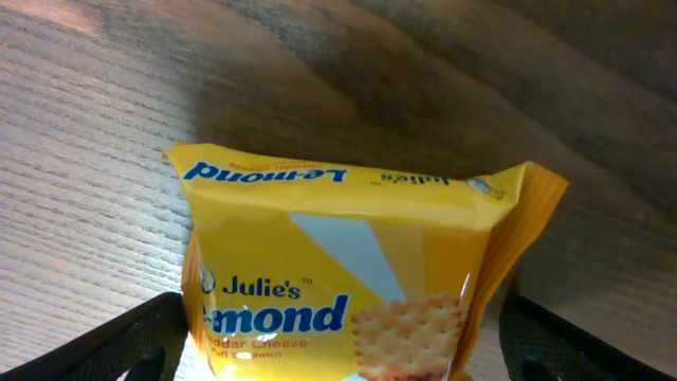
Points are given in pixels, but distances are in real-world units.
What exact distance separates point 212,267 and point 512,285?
7.7cm

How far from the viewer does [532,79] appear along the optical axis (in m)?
0.07

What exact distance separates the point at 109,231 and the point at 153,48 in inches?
2.09

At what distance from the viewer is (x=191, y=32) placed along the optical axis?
2.94 inches

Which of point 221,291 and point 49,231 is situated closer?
point 221,291

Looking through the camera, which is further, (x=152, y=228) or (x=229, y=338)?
(x=152, y=228)

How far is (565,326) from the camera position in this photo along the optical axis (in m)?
0.07

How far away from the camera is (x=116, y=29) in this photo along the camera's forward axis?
0.08 m

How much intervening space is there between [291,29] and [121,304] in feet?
0.32

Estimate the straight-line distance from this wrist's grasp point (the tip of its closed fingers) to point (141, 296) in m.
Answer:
0.06

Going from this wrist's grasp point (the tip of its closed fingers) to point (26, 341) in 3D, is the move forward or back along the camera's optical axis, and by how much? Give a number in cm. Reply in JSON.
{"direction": "forward", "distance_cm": 2.1}

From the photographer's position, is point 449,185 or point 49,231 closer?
point 449,185

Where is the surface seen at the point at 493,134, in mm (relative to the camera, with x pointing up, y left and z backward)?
(13, -34, -78)

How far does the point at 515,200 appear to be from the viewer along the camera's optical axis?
0.214 feet

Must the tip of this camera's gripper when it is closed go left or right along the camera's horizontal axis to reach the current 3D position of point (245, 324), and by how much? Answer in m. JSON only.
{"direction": "left", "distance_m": 0.018}

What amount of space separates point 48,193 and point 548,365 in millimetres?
133

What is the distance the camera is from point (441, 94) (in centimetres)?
7.5

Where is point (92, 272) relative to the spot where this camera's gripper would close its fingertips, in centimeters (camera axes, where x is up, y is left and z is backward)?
(0.9, 7.4, -0.7)

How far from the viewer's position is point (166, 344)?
8.6 cm

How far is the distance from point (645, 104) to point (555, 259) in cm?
4.1

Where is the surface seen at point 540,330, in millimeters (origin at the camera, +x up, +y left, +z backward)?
(-31, -45, -77)

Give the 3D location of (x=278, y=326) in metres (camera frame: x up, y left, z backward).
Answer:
(-0.027, 0.013, -0.069)

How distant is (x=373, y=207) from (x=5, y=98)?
0.310ft

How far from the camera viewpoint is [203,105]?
8.0cm

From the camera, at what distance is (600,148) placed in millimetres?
77
